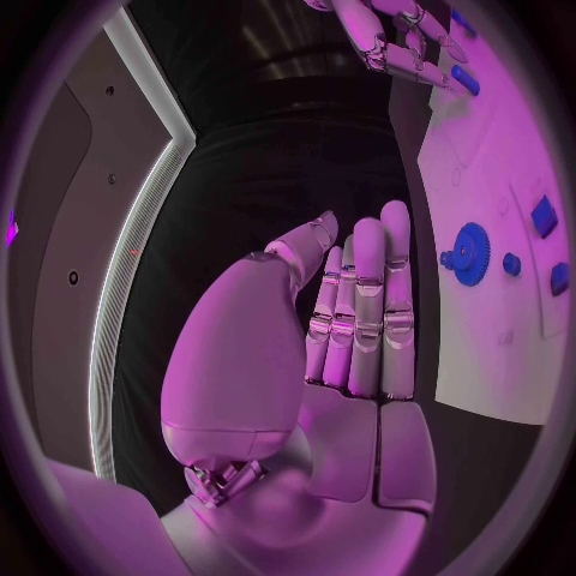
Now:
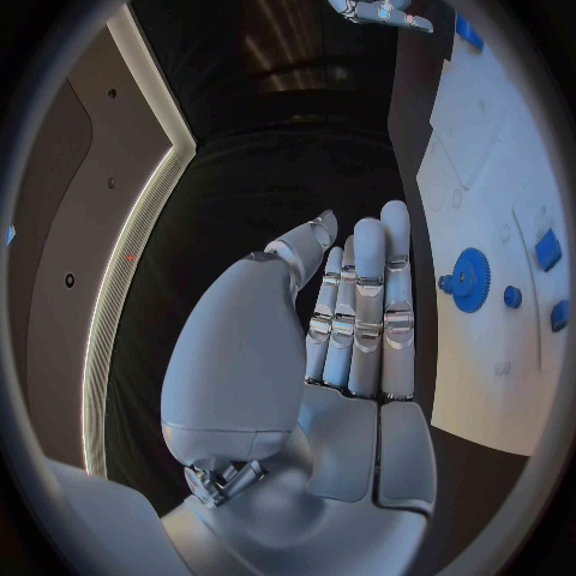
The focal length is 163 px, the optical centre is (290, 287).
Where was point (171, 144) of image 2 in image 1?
[170, 137]
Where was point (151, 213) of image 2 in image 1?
[153, 206]
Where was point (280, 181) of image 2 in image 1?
[281, 169]
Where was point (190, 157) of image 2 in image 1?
[190, 149]
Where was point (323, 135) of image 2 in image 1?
[324, 121]
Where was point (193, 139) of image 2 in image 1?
[193, 131]
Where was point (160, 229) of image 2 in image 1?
[162, 222]
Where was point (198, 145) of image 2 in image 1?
[198, 137]
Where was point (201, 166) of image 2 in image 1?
[201, 157]
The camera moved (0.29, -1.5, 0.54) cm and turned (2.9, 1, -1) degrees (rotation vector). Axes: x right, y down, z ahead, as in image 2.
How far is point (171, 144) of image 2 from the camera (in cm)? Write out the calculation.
In image 1: (170, 137)
Lens distortion: too large to triangulate
Depth ≈ 117.6 cm
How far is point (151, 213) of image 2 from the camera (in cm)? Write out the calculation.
In image 1: (153, 206)
Lens distortion: too large to triangulate
Depth ≈ 114.8 cm
